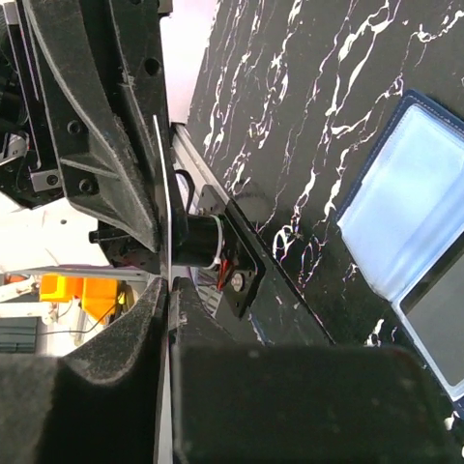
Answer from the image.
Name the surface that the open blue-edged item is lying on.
A black marbled surface with white veins

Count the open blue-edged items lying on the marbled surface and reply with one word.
One

The open card holder seen at (448, 217) left of the gripper? Write 1 for yes and 0 for no.
0

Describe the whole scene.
A wrist-camera view shows dark gripper parts in the foreground and on the left, above a black surface with white marble veins. An open, blue-edged item with a pale panel and a grey panel lies on the right. Black mechanical equipment and some bright orange objects are visible on the left.

how far ahead along the gripper direction is the open card holder seen at (448, 217)
Answer in cm. Reply in plain English.
I'd say 6.3 centimeters.

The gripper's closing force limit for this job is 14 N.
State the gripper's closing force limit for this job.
The closing force limit is 14 N.

